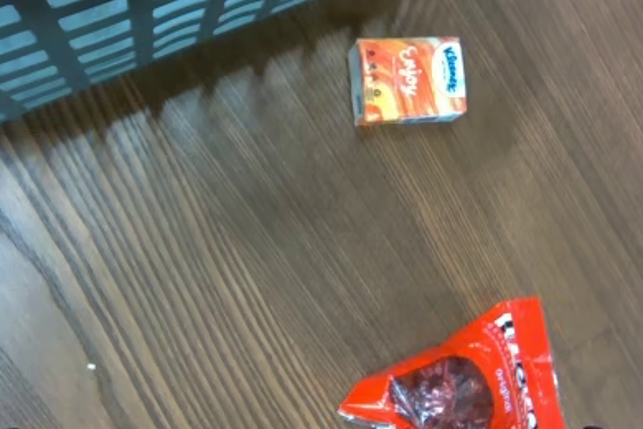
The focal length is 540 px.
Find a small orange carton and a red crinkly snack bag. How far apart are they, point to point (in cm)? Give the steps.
Small orange carton: pixel (408, 70), depth ≈ 34.9 cm
Red crinkly snack bag: pixel (462, 405), depth ≈ 34.3 cm
Gap across the image ≈ 22.0 cm
Depth gap = 34.9 − 34.3 = 0.6 cm
Straight-line distance = √(gap across the image² + depth gap²) = √(22.0² + 0.6²) = 22.0 cm
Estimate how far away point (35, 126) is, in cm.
32.7
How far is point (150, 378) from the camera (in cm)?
34.4
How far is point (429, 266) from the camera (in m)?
0.384
